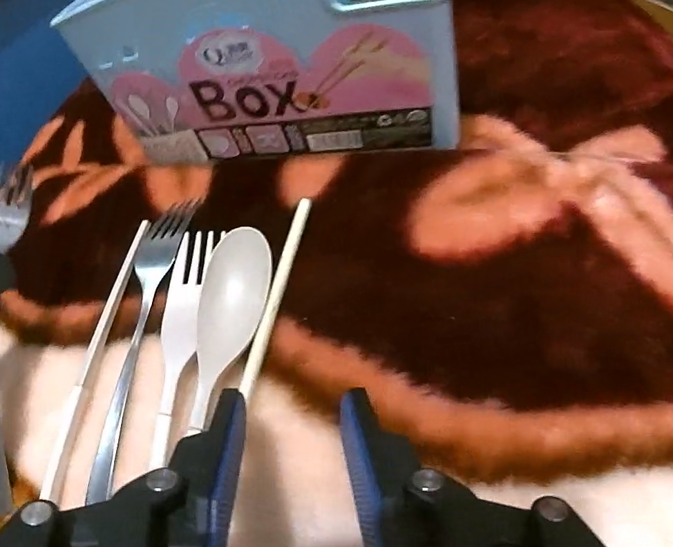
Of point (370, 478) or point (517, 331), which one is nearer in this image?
point (370, 478)

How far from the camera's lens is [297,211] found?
18.5cm

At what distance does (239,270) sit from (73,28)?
15.2 centimetres

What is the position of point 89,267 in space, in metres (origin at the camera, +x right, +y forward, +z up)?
(-0.130, 0.197, 0.004)

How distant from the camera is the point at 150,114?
0.200 m

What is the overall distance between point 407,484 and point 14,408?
192 millimetres

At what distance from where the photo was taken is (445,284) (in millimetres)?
149

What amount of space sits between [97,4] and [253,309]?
156 mm

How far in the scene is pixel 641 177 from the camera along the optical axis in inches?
6.09

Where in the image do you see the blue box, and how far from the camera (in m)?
(273, 41), 0.155 m

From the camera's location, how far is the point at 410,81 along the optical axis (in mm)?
167

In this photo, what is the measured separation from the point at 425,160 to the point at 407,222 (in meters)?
0.038

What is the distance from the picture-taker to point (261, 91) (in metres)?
0.178

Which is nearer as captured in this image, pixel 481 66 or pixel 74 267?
pixel 74 267

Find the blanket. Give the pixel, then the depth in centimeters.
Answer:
[598, 297], 13.2 centimeters

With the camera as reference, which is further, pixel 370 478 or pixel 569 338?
pixel 569 338

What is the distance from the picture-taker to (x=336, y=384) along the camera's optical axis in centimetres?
13.6

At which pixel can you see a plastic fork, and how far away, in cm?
(180,311), 16.0 cm

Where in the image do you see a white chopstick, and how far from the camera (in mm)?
(95,346), 162 mm

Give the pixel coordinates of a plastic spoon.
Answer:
(229, 290)

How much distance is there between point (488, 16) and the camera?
0.851 ft

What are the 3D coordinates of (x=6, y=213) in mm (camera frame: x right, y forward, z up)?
(-142, 143, 29)
